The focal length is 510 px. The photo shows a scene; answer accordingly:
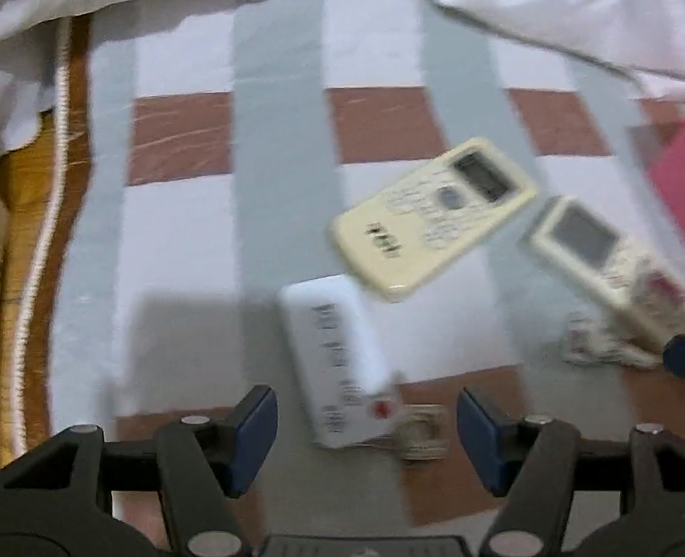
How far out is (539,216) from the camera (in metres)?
0.296

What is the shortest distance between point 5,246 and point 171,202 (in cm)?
10.8

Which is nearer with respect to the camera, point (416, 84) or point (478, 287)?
point (478, 287)

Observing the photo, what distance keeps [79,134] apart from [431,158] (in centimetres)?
22.6

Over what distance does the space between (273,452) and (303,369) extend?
0.134 ft

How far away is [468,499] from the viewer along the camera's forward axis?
21.6 cm

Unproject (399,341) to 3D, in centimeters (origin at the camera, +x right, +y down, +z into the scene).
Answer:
(2.8, 3.0, 25.0)

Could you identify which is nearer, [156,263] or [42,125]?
[156,263]

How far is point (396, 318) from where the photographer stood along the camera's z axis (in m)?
0.256

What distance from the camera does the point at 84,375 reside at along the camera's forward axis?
22.8 cm

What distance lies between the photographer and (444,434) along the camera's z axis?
0.752 ft

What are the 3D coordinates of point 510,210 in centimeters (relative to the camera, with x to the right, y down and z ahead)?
(9.4, -3.9, 27.9)

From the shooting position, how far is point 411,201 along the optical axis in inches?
10.76

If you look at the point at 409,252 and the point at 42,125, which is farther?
the point at 42,125

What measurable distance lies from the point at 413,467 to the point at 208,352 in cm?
11.0

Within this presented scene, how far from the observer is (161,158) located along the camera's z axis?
291 mm

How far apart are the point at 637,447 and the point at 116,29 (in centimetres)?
34.7

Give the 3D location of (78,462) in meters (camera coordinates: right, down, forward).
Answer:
(-0.049, 0.034, 0.082)

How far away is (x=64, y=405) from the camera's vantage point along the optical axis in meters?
0.219

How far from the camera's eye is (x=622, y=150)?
33.7 centimetres

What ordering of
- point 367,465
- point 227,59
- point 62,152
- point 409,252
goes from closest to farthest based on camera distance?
1. point 367,465
2. point 409,252
3. point 62,152
4. point 227,59

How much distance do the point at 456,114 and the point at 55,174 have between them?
0.265 metres

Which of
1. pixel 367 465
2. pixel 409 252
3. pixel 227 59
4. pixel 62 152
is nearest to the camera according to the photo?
pixel 367 465
